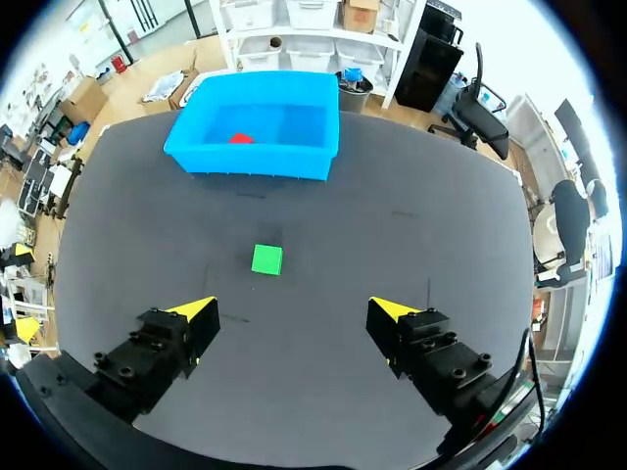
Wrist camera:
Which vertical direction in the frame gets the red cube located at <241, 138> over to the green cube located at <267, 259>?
down
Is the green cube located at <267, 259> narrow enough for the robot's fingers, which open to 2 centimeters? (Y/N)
N.
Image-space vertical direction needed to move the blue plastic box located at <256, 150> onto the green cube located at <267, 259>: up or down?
down
